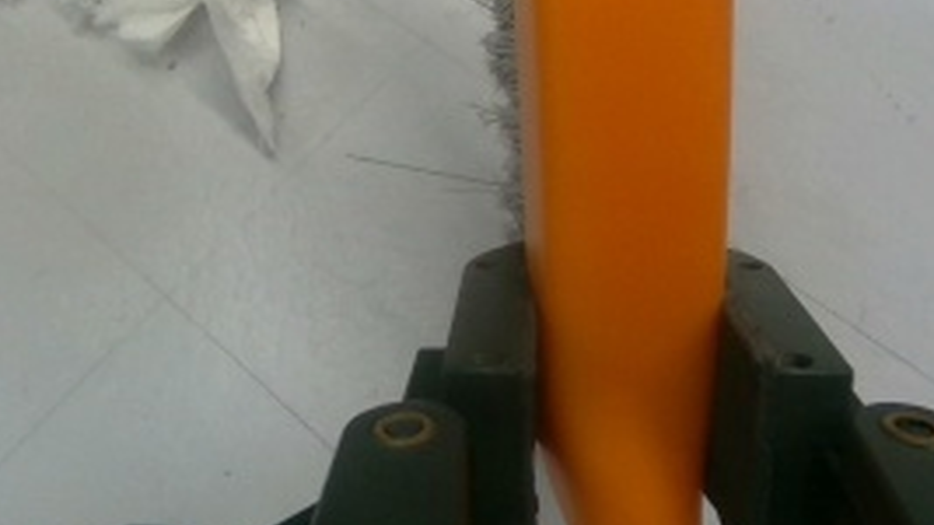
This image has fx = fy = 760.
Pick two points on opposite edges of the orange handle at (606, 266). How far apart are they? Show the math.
Physical size ≈ 2.2 cm
Endpoints: (533, 266), (722, 266)
Size in pixels = 722 - 533 = 189 px
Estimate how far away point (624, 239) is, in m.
0.09
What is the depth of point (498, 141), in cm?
19.0
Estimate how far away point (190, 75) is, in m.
0.20
